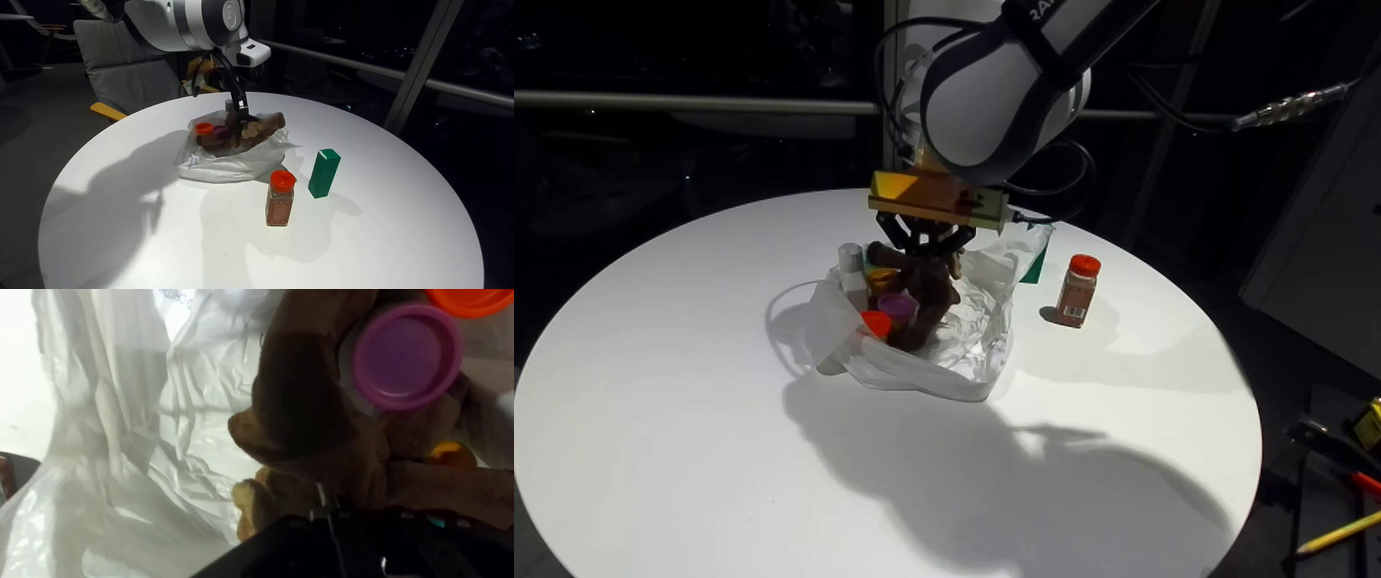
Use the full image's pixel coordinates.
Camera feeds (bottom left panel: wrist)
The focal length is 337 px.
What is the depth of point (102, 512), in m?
0.169
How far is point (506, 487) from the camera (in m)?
0.130
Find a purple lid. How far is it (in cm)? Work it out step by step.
Location: (408, 357)
Edges: (352, 370), (460, 344)
Apparent size = √((460 - 352)² + (370 - 344)²) = 111 px
Actual size ≈ 5.1 cm
Distance = focal length × actual size / apparent size = 337 × 5.1 / 111 = 15.5 cm
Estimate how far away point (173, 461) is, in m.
0.220
